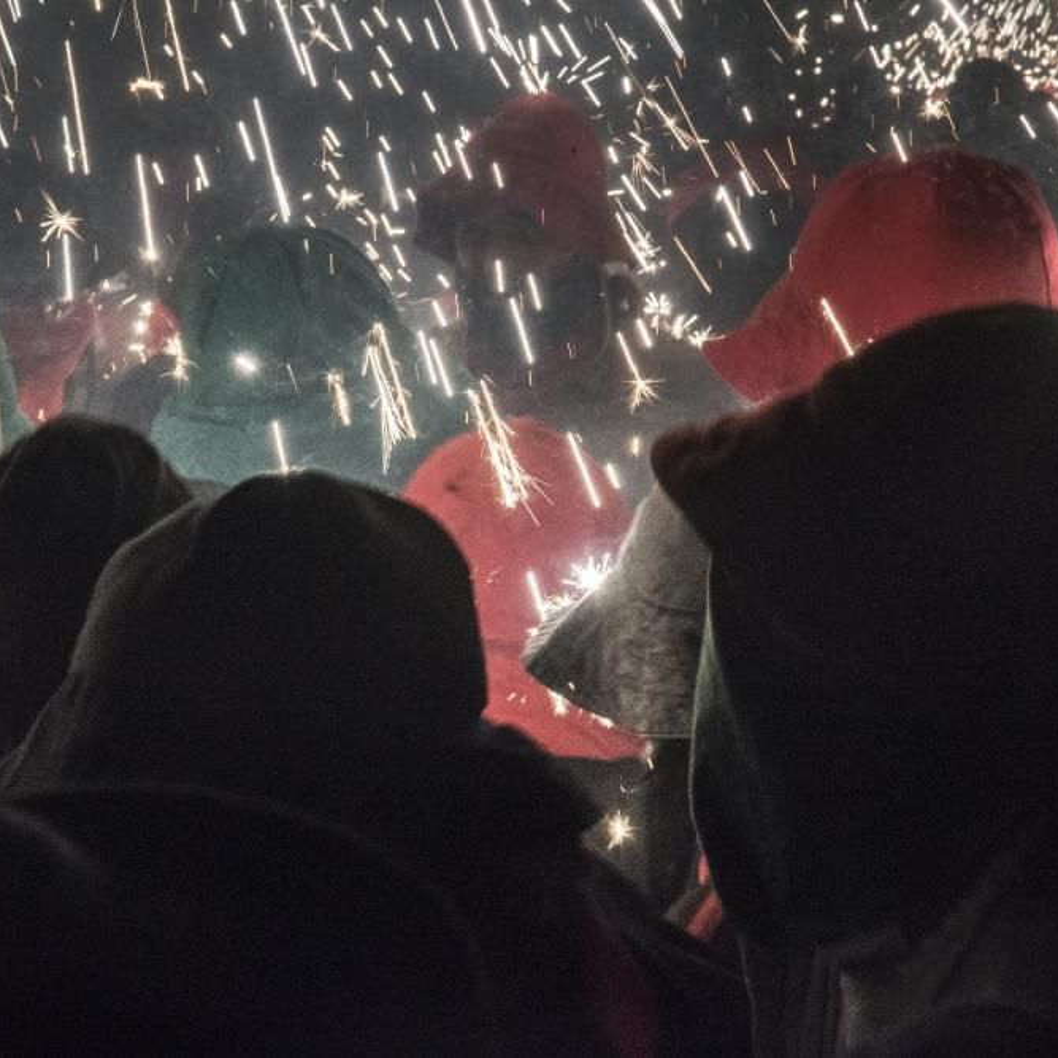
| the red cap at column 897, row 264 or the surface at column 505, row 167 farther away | the surface at column 505, row 167 |
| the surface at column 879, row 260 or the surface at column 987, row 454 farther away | the surface at column 879, row 260 |
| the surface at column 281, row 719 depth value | 0.80 meters |
